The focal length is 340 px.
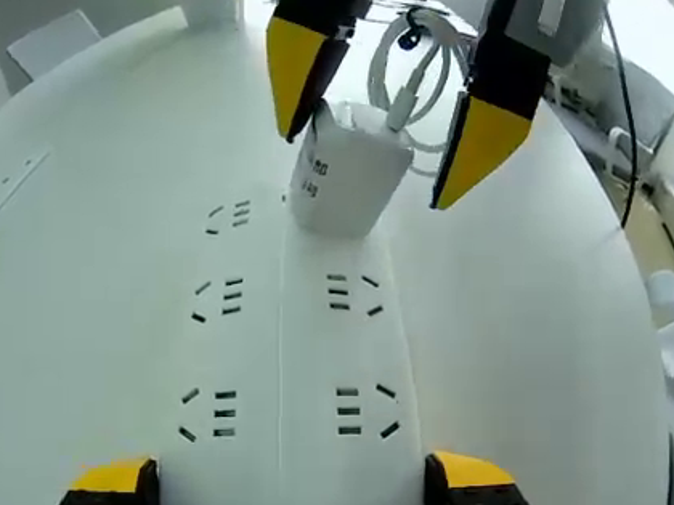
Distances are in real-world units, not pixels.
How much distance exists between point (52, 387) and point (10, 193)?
25.2cm

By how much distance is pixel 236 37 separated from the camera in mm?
486

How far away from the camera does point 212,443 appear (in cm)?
8.8

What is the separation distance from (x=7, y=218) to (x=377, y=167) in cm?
31.3

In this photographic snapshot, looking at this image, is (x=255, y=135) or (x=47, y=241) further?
(x=255, y=135)

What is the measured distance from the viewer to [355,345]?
0.112 meters

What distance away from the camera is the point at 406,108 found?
11.3cm

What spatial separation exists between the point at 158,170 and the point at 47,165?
161 millimetres

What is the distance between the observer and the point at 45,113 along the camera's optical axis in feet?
1.157

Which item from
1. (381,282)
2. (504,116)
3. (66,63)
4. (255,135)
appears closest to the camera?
(504,116)

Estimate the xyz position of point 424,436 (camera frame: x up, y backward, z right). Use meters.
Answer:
(-0.073, -0.120, 0.038)

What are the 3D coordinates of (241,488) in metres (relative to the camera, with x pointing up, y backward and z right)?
(-0.069, -0.079, -0.026)

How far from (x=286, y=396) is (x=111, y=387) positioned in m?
0.092

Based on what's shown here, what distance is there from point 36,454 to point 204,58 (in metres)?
0.496

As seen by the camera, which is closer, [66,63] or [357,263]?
[357,263]

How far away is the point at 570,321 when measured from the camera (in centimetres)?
16.1

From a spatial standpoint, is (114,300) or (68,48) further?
(68,48)

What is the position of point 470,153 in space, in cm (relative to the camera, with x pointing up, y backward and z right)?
(3.3, -10.1, 4.4)

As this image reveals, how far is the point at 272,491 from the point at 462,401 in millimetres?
91

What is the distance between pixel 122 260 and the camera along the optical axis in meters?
0.168

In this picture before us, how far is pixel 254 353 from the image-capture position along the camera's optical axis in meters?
0.106

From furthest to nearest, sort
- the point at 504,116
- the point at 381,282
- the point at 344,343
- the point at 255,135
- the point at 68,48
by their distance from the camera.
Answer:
the point at 68,48
the point at 255,135
the point at 381,282
the point at 344,343
the point at 504,116

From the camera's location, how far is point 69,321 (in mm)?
140
